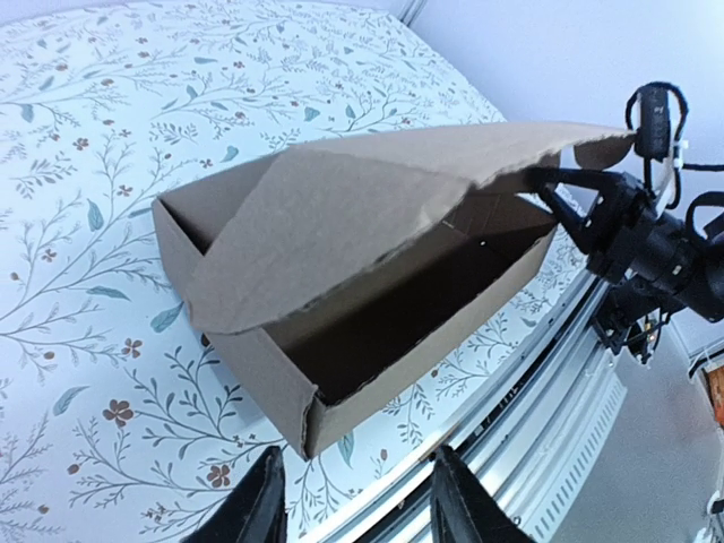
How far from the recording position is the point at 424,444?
28.3 cm

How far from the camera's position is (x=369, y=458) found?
0.851ft

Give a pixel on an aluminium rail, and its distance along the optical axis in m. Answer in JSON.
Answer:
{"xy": [543, 453], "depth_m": 0.320}

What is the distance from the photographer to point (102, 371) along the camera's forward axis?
21.3 centimetres

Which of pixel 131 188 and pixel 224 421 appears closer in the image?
pixel 224 421

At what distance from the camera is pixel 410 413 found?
292 millimetres

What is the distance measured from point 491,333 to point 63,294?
384 millimetres

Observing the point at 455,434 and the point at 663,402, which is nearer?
the point at 455,434

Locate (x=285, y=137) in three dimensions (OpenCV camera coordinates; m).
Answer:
(-0.079, -0.140, 0.400)

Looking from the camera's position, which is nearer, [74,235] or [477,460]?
[74,235]

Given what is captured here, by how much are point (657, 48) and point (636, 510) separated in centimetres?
73.0

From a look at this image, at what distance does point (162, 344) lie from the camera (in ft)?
0.792

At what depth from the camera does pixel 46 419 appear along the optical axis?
17.9cm

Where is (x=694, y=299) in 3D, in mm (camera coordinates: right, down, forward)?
(260, 26, 219)

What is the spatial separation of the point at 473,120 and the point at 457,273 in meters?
0.399

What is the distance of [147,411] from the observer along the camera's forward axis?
21.4cm

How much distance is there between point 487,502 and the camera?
65 mm

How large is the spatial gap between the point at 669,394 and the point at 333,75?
0.744m
